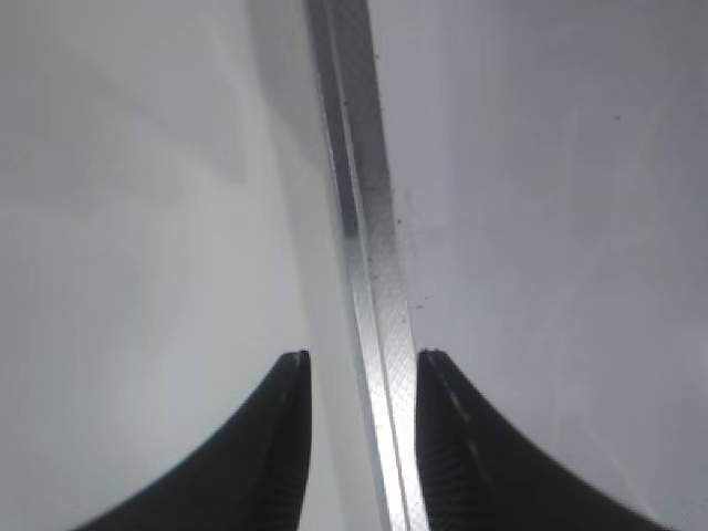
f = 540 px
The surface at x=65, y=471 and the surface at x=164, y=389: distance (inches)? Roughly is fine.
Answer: 2 inches
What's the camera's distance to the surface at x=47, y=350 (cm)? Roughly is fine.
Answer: 19 centimetres
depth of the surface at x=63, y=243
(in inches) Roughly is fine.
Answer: 7 inches
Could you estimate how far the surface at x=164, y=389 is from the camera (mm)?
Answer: 193 millimetres
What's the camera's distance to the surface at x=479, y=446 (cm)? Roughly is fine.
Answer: 8 centimetres
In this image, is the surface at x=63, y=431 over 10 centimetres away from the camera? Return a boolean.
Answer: true
